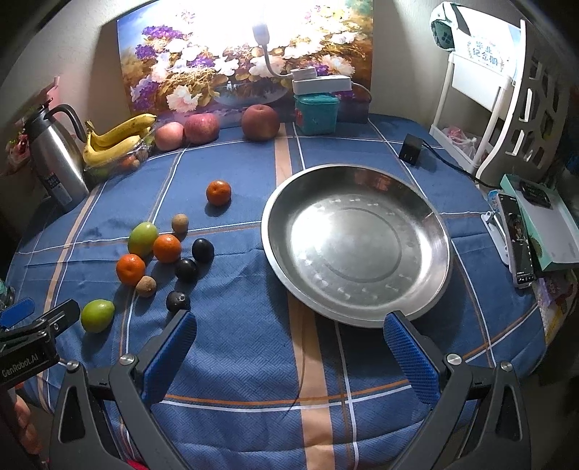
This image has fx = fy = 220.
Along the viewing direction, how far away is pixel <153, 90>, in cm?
34.9 centimeters.
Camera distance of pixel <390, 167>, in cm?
36.2 centimeters.
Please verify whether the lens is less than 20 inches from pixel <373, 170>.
Yes.
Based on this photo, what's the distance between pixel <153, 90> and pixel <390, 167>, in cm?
55.1 centimeters.
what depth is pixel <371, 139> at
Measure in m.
0.419 meters.
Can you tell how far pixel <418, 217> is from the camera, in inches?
10.8 inches.
